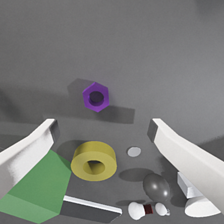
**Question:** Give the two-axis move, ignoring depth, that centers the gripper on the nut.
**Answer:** 0.4 inches to the left, then 0.9 inches up

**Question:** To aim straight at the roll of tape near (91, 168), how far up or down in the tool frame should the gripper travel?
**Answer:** 3.3 inches down

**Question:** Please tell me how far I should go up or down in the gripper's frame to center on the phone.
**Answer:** 9.1 inches down

